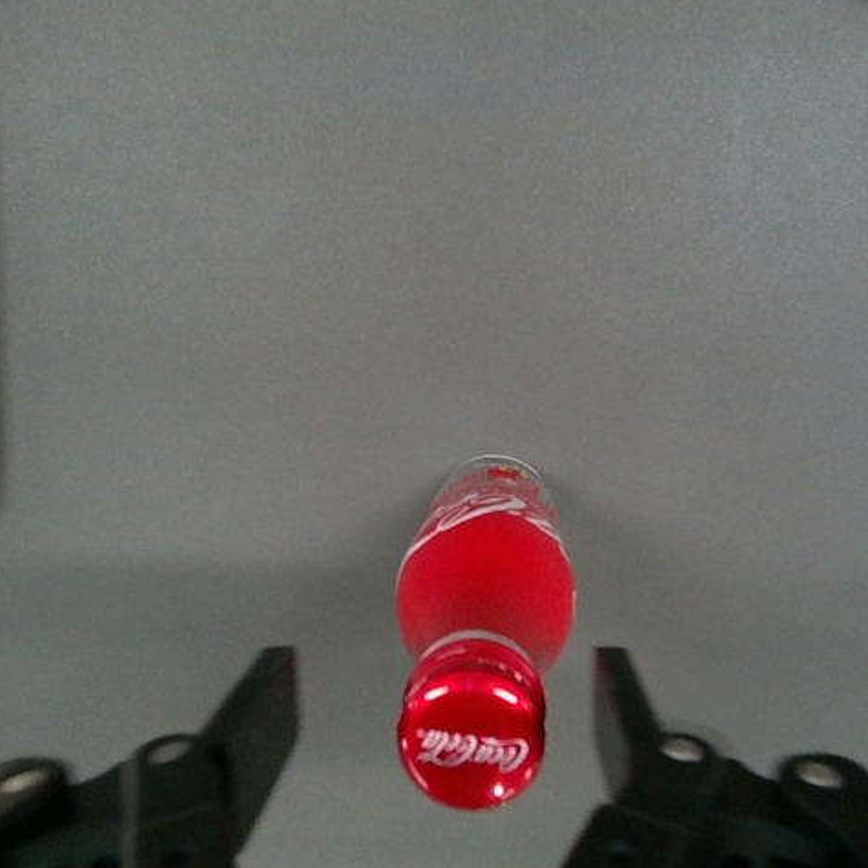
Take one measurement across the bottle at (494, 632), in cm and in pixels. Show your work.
Real span ≈ 4.3 cm
Edges: (403, 632), (568, 632)
Span in pixels = 568 − 403 = 165 px
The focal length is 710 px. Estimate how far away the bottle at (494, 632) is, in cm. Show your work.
Distance from the camera = focal length × real span ÷ span in pixels = 710 × 4.3 ÷ 165 = 18.5 cm
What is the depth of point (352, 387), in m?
0.306
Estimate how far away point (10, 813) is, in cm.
9.4
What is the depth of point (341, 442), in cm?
30.8
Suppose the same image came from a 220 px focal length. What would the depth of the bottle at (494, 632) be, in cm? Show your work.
Distance from the camera = focal length × real span ÷ span in pixels = 220 × 4.3 ÷ 165 = 5.7 cm
